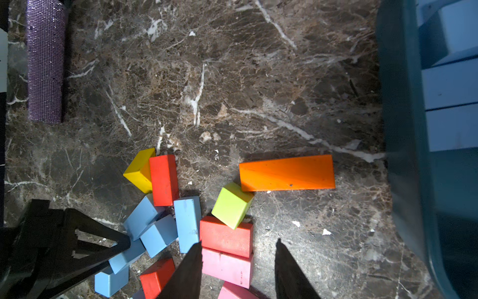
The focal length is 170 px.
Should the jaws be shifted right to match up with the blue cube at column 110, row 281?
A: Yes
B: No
B
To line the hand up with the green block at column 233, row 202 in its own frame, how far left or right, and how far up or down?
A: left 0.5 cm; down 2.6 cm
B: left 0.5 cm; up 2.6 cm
A
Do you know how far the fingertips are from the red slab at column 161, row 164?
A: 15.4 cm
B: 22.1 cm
A
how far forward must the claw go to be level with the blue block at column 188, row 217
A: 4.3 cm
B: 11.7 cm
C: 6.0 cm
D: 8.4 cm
D
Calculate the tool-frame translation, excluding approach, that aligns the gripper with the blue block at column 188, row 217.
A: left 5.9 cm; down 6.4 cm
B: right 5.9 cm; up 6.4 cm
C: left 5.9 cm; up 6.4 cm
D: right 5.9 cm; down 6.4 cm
A
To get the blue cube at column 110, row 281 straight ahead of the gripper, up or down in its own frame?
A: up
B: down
B
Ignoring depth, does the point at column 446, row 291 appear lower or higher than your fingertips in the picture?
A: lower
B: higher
A
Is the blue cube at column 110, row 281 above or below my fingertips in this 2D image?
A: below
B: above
A
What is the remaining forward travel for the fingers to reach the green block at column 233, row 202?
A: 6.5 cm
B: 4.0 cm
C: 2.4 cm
A
